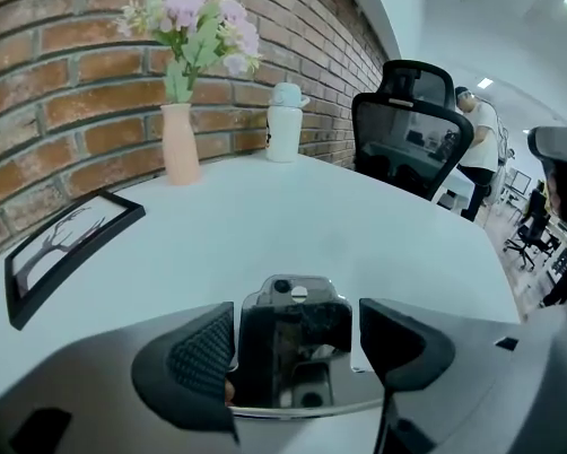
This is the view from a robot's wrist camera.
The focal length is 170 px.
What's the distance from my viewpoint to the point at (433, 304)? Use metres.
0.117 metres.
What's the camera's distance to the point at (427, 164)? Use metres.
0.500 metres.
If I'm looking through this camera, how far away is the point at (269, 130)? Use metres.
0.360 metres.
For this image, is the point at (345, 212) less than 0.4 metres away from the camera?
Yes.
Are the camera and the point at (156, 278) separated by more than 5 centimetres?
Yes.
